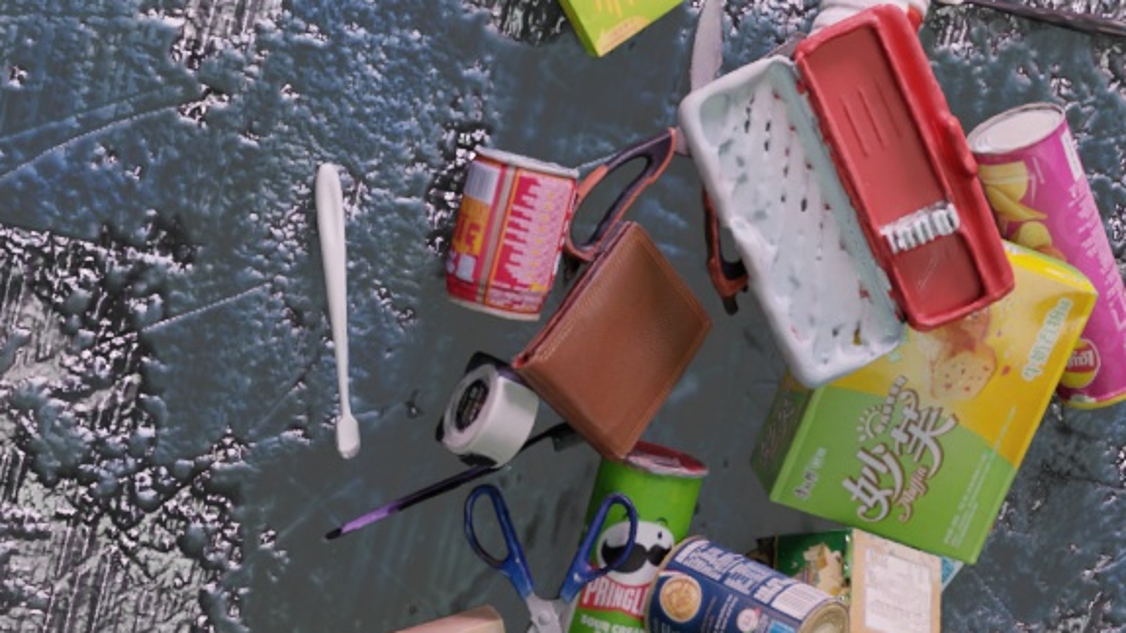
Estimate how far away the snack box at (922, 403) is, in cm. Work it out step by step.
Edges: (1008, 245), (874, 535)
Real size: about 21.2 cm
Size in pixels = sqrt((1008 - 874)^2 + (535 - 245)^2) = 319 px
Focal length: about 1800 px
Depth = focal length * real size / size in pixels = 1800 * 21.2 / 319 = 119.6 cm
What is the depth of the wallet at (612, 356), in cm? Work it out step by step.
Edges: (675, 269), (560, 418)
Real size: about 11.7 cm
Size in pixels = sqrt((675 - 560)^2 + (418 - 269)^2) = 188 px
Depth = focal length * real size / size in pixels = 1800 * 11.7 / 188 = 112.0 cm
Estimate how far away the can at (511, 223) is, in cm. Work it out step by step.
Edges: (528, 157), (488, 313)
Real size: about 9.7 cm
Size in pixels = sqrt((528 - 488)^2 + (313 - 157)^2) = 161 px
Depth = focal length * real size / size in pixels = 1800 * 9.7 / 161 = 108.4 cm
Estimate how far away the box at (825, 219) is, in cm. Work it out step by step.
Edges: (697, 25), (826, 382)
Real size: about 23.2 cm
Size in pixels = sqrt((826 - 697)^2 + (382 - 25)^2) = 380 px
Depth = focal length * real size / size in pixels = 1800 * 23.2 / 380 = 109.9 cm
